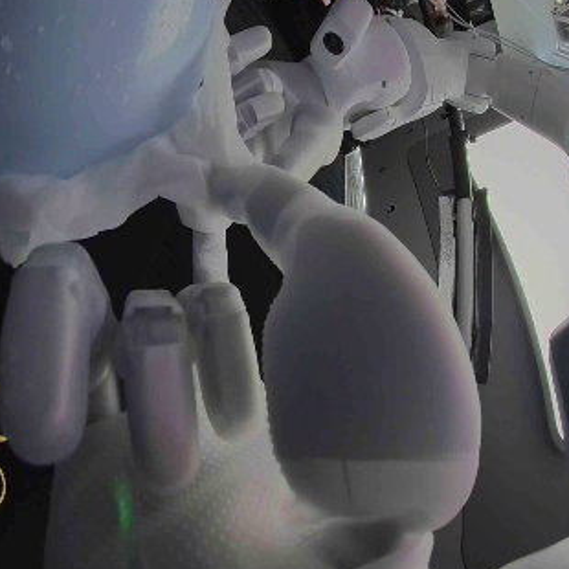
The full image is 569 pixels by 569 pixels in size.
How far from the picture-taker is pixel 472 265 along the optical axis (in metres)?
0.498

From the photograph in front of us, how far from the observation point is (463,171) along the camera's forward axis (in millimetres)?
525

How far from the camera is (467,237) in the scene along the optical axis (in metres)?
0.513

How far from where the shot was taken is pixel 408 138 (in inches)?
90.34

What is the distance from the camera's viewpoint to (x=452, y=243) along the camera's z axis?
21.08 inches

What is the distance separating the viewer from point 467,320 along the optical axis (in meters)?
0.485

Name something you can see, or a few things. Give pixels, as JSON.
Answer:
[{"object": "mask", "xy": [79, 204]}]
